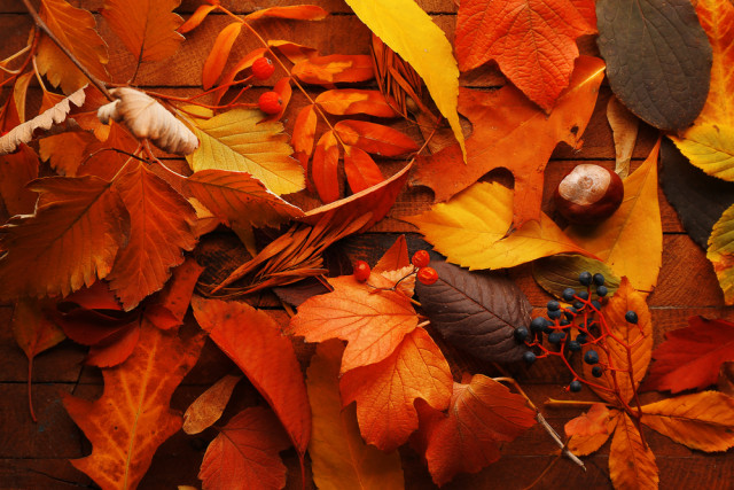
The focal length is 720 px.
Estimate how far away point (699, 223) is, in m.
0.326
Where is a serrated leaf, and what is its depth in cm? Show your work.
Pixel: (247, 149)
Endpoints: (194, 127), (303, 175)
Size in the image = sqrt((303 - 194)^2 + (175 - 127)^2) = 119 px
True size ≈ 5.2 cm
Distance = focal length * true size / size in the image = 720 * 5.2 / 119 = 31.5 cm
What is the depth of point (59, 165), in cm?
32.2
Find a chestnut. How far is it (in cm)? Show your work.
Pixel: (588, 194)
Endpoints: (555, 205), (621, 183)
Size in the image = sqrt((621 - 555)^2 + (205 - 183)^2) = 70 px
True size ≈ 3.0 cm
Distance = focal length * true size / size in the image = 720 * 3.0 / 70 = 30.9 cm
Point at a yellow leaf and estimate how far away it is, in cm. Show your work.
Pixel: (489, 228)
Endpoints: (406, 219), (587, 254)
Size in the image = sqrt((587 - 406)^2 + (254 - 219)^2) = 184 px
True size ≈ 8.3 cm
Distance = focal length * true size / size in the image = 720 * 8.3 / 184 = 32.5 cm
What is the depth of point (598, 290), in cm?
31.6
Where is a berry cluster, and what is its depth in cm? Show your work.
Pixel: (574, 328)
Endpoints: (531, 363), (606, 287)
Size in the image = sqrt((606 - 531)^2 + (363 - 287)^2) = 107 px
True size ≈ 4.7 cm
Distance = focal length * true size / size in the image = 720 * 4.7 / 107 = 31.6 cm
